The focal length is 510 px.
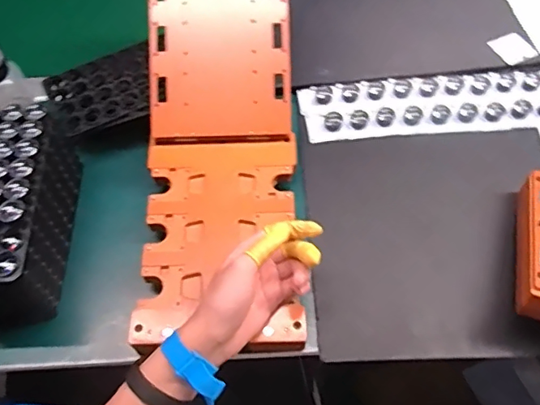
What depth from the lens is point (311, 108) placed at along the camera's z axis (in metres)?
0.66

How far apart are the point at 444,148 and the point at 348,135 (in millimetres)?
119

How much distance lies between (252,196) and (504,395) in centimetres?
81.9

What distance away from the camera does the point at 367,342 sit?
1.736 feet

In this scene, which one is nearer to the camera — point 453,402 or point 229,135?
point 229,135

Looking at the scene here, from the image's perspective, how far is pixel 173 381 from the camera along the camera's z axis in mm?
436

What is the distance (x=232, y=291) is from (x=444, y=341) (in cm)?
23.1

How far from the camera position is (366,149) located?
0.64m

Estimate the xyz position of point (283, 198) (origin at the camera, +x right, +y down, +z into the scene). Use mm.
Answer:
(14, -5, 565)

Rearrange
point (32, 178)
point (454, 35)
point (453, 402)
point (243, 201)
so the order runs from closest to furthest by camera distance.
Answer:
point (32, 178) < point (243, 201) < point (454, 35) < point (453, 402)

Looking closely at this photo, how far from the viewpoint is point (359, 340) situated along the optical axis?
1.743 ft

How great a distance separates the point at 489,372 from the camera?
111.0 centimetres

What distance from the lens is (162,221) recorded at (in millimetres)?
552

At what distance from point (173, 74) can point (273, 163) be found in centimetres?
15.6

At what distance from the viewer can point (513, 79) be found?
2.203 ft

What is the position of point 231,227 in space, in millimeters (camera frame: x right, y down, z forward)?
(-41, 27, 550)

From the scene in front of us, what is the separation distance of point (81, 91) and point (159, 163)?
135mm

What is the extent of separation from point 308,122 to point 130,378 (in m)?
0.37

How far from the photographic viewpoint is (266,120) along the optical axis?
0.59 meters

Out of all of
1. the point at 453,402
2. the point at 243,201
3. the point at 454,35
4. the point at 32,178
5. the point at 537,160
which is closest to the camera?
the point at 32,178

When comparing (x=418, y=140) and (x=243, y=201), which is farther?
(x=418, y=140)

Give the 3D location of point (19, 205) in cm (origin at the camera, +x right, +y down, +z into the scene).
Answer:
(-23.0, 0.3, 46.7)
